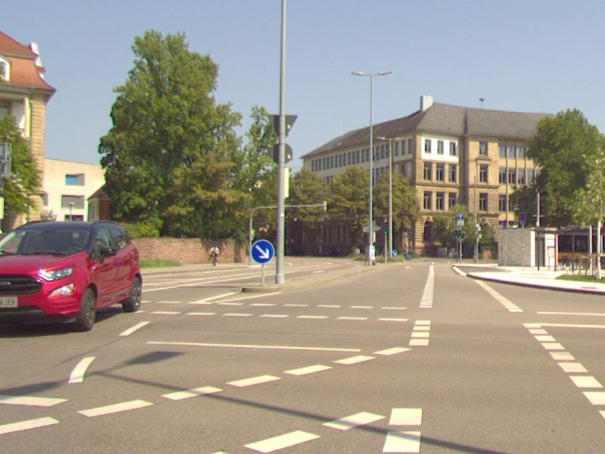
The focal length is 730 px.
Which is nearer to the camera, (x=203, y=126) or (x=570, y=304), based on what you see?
(x=570, y=304)

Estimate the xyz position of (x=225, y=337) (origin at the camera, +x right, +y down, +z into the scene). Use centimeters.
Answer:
(-107, 157, 1102)

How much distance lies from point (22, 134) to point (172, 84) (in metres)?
21.4

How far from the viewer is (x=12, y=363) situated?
9314 mm

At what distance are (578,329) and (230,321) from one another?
235 inches

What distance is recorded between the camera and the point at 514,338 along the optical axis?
10154 mm

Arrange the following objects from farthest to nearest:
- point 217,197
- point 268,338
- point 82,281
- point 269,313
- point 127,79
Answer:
point 127,79 → point 217,197 → point 269,313 → point 82,281 → point 268,338

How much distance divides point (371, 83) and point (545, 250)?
17.7 meters

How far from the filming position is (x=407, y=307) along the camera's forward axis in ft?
50.6

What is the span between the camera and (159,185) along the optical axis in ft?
246

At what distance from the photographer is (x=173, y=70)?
2942 inches

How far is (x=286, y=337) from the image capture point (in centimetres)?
1089

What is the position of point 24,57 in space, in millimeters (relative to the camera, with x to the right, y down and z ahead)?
(-24745, -15082, 71746)

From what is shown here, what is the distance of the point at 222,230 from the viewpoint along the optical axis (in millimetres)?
70232

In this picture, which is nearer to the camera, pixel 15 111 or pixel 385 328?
pixel 385 328

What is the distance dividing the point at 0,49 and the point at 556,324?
69.4 meters

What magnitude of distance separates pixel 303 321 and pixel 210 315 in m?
2.12

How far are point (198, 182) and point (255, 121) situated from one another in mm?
9291

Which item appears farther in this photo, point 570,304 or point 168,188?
point 168,188

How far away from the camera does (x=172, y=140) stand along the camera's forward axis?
76.5 m

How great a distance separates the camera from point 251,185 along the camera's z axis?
75.9m

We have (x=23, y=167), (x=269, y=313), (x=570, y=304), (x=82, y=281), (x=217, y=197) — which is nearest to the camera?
(x=82, y=281)

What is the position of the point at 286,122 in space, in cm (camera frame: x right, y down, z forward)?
(-37, -280, 2036)
